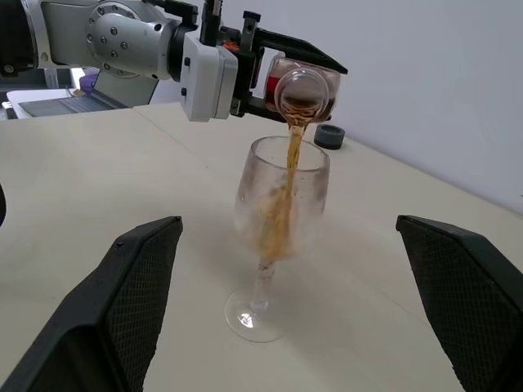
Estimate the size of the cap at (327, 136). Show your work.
True span ≈ 5.8 cm
Edge pixels: (316, 134), (343, 140)
Span in the image = √((343 - 316)² + (140 - 134)²) = 28 px
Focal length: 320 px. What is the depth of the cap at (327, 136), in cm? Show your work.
Depth = focal length × true span / span in the image = 320 × 5.8 / 28 = 66.3 cm
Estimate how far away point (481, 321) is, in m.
0.065
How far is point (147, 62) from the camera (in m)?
0.248
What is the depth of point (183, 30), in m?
0.241
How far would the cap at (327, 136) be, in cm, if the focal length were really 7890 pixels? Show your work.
Depth = focal length × true span / span in the image = 7890 × 5.8 / 28 = 1634.4 cm
